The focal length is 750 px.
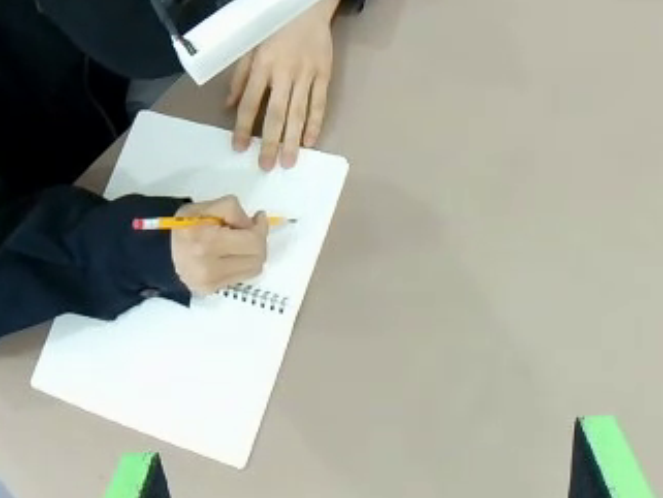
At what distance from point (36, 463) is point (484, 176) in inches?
18.37

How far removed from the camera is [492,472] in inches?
22.44

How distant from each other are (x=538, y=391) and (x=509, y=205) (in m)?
0.159

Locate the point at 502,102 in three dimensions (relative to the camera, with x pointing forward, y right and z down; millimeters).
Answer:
(655, 155, -131)

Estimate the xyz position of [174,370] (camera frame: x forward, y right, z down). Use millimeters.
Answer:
(616, -132, 103)

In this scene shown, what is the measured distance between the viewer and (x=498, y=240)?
0.621m

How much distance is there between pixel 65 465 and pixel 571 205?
1.613 feet

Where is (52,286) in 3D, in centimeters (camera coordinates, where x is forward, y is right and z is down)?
(59.2, -23.1, 3.2)

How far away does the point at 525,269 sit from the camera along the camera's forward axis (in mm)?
612

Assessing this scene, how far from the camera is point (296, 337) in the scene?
0.615m

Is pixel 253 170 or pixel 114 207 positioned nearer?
pixel 114 207

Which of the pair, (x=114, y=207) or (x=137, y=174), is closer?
(x=114, y=207)

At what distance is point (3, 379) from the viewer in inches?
24.78

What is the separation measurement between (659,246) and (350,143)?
288 mm

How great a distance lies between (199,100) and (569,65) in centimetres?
34.8

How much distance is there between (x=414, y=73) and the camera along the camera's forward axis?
26.42 inches

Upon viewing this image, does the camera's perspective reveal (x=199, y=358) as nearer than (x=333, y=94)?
Yes

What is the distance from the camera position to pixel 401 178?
644mm

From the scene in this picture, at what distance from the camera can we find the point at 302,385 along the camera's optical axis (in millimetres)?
604

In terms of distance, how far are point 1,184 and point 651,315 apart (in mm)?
579

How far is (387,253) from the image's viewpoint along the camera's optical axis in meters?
0.627
